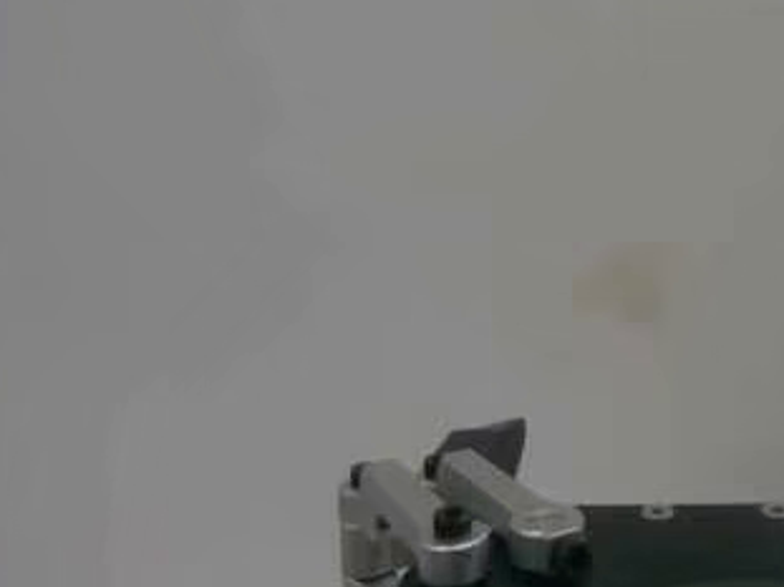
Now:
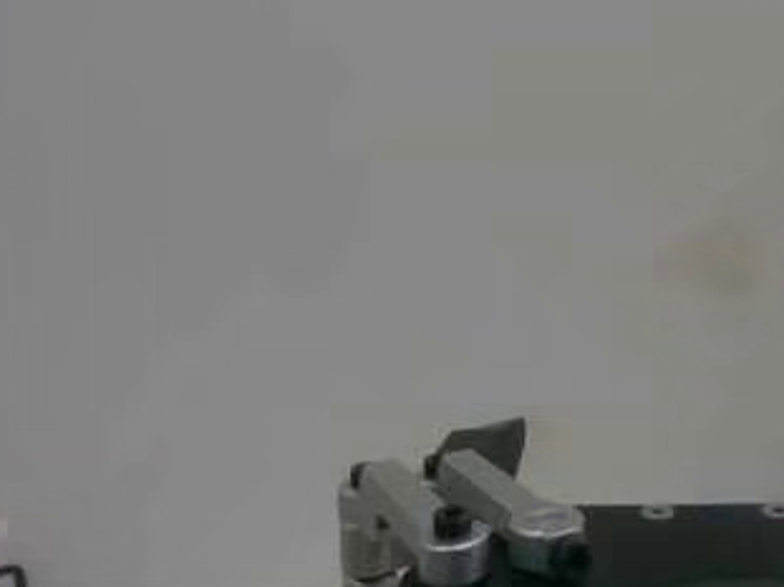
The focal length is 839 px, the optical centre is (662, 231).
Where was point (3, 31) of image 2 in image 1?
out of view
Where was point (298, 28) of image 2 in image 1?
[179, 73]
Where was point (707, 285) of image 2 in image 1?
[619, 315]
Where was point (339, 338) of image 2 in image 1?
[236, 392]
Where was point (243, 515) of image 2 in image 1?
[139, 586]
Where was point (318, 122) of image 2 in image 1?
[205, 168]
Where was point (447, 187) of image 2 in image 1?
[345, 229]
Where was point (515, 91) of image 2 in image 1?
[412, 128]
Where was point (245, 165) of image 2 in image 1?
[128, 216]
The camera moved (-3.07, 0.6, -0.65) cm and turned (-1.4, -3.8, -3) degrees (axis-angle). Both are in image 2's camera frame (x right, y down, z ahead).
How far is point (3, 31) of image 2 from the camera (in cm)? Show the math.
In image 1: out of view, so can't triangulate
Depth by eye: about 64.1 cm
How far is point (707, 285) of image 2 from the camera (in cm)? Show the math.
In image 1: (619, 315)
Lens distortion: small
Corrected for the turn = (619, 315) rotated by (1.4, 3.8, 3) degrees = (671, 293)
Parallax in x = 671 - 707 = -36 px
Pixels from centre = 671 - 662 = 9 px
Depth = (focal length * move right - pixels from centre * move ahead) / parallax = (839 * (-3.07) - 9 * (-0.65)) / (-36) = (-2575.73 - (-5.85)) / (-36) = -2569.88 / (-36) = 71.4 cm
